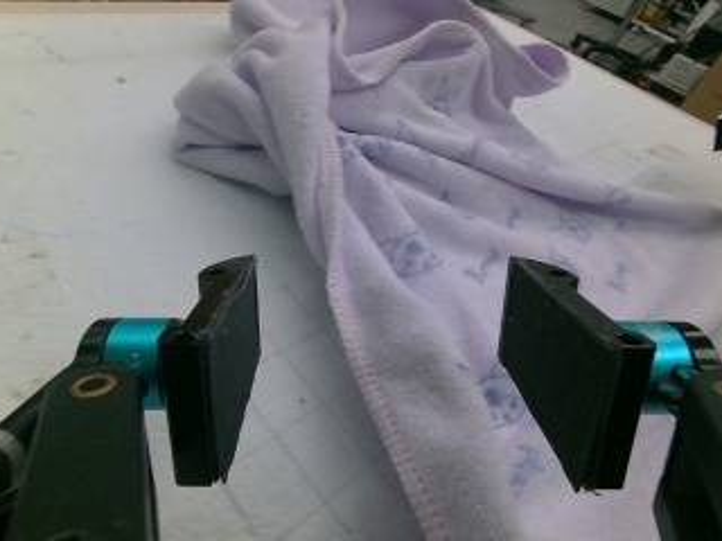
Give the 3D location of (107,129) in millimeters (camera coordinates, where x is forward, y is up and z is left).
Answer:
(230, 68, 123)

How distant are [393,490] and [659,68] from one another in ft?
11.52

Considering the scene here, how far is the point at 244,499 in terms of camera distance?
129 mm

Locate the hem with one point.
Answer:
[366, 375]

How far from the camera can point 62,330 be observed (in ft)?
0.48

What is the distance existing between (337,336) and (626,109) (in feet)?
1.46

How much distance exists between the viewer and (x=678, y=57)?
2852 millimetres

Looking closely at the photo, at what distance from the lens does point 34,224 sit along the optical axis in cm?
17.5

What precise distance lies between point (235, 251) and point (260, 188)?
0.05m

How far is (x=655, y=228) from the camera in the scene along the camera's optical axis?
0.29m

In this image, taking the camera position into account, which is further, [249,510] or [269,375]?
[269,375]

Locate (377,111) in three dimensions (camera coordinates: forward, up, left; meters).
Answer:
(0.254, 0.082, -0.008)

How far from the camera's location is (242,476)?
0.438 ft

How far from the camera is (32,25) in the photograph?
0.925 ft

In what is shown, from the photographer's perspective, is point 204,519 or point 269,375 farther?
point 269,375

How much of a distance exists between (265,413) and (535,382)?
87 millimetres

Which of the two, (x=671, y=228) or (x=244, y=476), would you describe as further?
(x=671, y=228)

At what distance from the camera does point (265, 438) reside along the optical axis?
0.14 m
